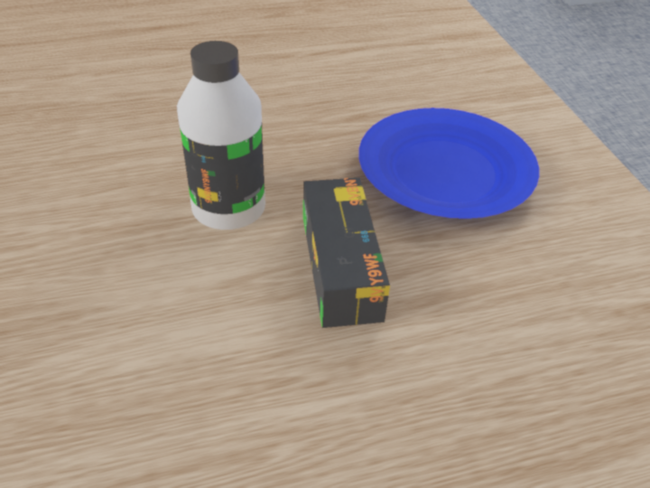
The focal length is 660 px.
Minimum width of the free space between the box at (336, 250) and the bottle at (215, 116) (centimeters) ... 3.1
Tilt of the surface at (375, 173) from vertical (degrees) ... 70
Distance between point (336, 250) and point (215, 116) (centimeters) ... 11.5
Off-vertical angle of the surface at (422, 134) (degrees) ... 61
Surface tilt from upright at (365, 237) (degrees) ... 90
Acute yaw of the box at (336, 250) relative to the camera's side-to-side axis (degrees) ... 82
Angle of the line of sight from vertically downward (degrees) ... 45
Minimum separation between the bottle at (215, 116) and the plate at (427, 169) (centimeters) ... 7.7
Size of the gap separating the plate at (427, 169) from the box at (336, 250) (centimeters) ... 1.9
